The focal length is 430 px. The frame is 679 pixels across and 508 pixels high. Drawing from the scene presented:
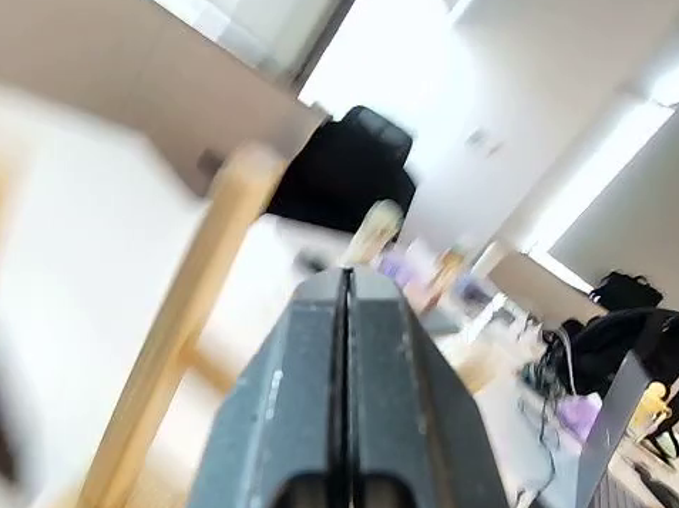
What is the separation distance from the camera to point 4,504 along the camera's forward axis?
268 millimetres

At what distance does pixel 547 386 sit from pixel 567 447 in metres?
0.207

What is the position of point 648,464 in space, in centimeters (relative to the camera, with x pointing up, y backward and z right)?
(-53.5, -106.3, 78.5)

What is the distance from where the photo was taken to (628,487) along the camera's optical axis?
0.859 meters

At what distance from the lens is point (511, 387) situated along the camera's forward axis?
0.987 m

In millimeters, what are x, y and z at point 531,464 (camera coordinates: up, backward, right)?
(-348, -702, 318)

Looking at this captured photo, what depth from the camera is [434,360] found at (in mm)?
67

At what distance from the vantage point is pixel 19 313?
1.269 feet

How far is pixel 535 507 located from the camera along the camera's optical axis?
0.597 metres

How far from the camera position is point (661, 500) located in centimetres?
89.2

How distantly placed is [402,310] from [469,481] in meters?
0.028

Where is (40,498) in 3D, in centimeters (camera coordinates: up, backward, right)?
(-15.5, -28.2, -18.9)

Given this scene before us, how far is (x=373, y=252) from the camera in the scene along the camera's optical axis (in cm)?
103.1

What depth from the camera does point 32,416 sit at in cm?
32.0
